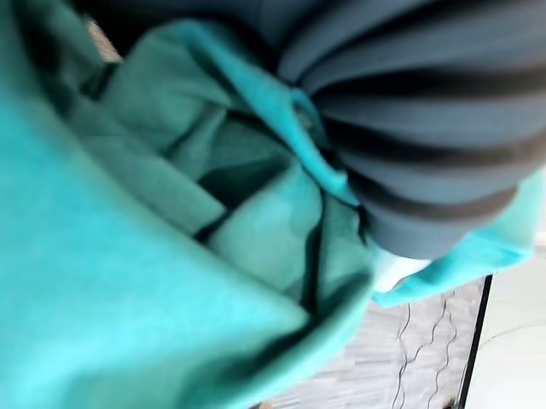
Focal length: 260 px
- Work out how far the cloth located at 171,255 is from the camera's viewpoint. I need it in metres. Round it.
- That's 0.07 metres.
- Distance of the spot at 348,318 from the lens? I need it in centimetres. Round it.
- The spot at 348,318 sits about 9 centimetres away.
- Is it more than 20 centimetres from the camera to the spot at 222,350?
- No.
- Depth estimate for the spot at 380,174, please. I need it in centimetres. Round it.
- 8 centimetres.
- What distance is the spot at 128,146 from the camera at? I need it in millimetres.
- About 73 millimetres.
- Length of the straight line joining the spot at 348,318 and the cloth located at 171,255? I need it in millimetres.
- Somewhere around 63 millimetres.
